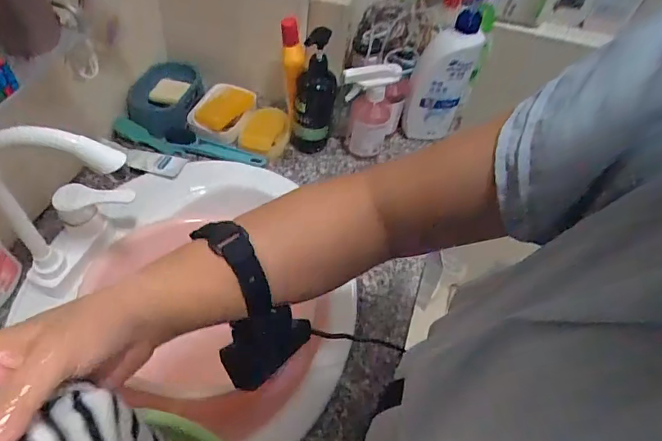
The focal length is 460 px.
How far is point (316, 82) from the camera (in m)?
0.730
